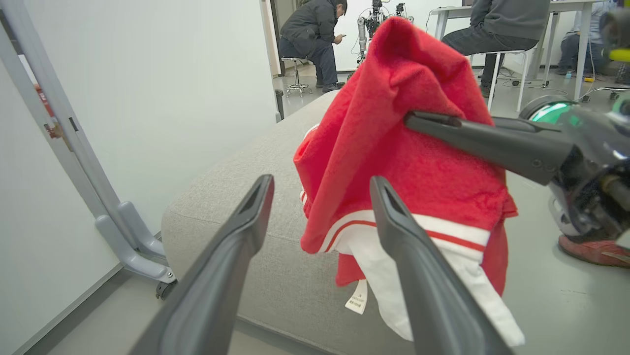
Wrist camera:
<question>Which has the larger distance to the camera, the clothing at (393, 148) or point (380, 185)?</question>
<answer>The clothing at (393, 148) is further away.</answer>
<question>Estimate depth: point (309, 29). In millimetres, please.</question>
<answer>Roughly 2593 mm from the viewpoint.</answer>
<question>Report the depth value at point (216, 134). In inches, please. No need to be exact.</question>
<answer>It's roughly 41 in from the lens.</answer>
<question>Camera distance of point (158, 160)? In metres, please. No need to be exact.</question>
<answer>About 0.80 m.</answer>
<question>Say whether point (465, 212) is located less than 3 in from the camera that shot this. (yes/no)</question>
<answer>no</answer>
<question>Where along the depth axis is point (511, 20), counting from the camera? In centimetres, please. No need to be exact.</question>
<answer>Its depth is about 142 cm.</answer>
